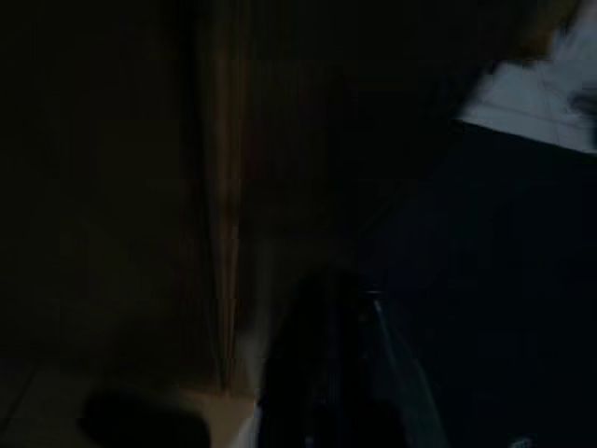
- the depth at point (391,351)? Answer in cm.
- 7.3 centimetres.
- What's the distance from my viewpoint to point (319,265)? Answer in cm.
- 11.1 centimetres.
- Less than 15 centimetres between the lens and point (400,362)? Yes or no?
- Yes.
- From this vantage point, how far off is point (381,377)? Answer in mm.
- 71 millimetres.
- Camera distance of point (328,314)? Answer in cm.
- 8.1 centimetres.
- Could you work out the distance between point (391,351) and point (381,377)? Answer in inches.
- 0.2 inches.
